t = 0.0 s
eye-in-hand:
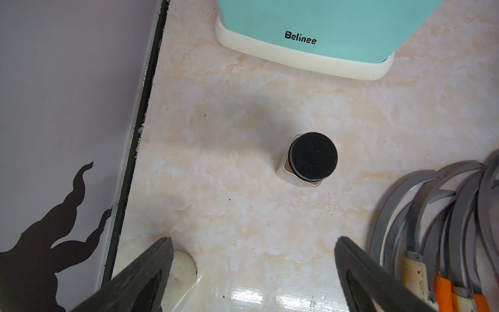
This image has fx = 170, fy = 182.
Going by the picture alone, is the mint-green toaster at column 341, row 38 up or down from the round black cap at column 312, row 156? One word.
up
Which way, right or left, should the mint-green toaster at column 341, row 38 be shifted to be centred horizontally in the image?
left
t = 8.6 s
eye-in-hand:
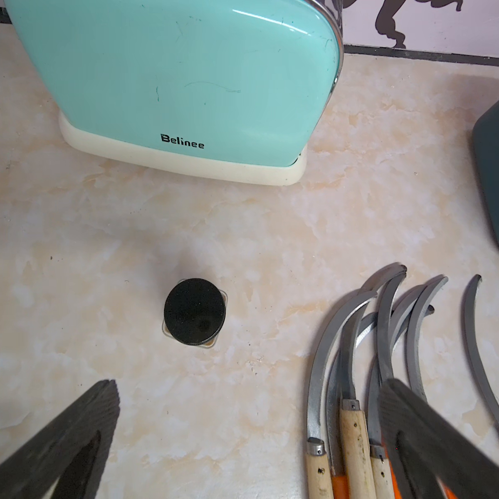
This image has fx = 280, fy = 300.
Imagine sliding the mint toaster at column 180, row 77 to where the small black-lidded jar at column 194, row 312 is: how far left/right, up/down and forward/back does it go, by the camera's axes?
13 millimetres to the right, 159 millimetres down and 17 millimetres back
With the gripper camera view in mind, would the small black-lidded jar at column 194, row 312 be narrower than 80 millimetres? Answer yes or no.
yes
